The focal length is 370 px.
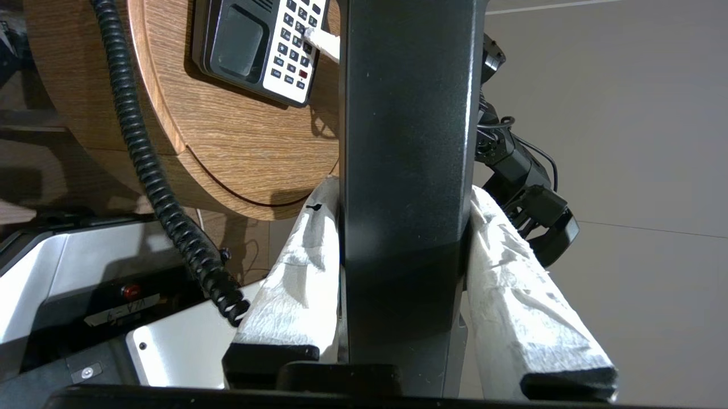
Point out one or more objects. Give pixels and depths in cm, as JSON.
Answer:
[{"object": "phone handset", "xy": [406, 142], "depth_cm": 10.9}]

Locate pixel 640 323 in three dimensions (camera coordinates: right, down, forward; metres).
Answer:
(0.607, 0.250, 0.802)

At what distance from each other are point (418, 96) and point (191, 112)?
28.9 cm

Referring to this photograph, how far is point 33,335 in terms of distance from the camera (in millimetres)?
524

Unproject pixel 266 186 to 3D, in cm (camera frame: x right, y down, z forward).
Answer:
(-11.2, -2.7, 42.2)

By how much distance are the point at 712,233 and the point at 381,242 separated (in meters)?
0.939

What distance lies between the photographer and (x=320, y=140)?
0.509m

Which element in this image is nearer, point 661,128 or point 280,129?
point 280,129

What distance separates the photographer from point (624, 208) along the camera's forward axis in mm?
818

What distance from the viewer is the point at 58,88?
1.062 feet

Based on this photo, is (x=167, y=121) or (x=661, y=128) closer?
(x=167, y=121)

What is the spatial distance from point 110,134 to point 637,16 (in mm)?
1024

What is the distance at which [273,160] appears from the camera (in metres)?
0.431

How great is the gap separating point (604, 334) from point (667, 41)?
2.145 feet

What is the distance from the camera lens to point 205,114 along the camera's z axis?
1.129 ft

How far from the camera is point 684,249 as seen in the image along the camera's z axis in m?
0.764

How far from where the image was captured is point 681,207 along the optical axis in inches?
30.17

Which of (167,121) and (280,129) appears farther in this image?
(280,129)
